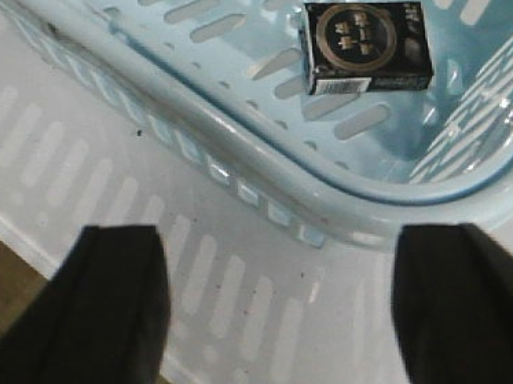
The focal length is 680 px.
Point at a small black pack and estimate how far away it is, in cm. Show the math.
Position in the image: (367, 47)
Edges: (303, 49), (428, 47)
Apparent size = √((428 - 303)² + (49 - 47)²) = 125 px
Actual size ≈ 7.5 cm
Depth = focal length × actual size / apparent size = 680 × 7.5 / 125 = 40.8 cm
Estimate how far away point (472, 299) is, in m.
0.092
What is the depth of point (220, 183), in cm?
38.8
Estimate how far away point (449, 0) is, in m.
0.412
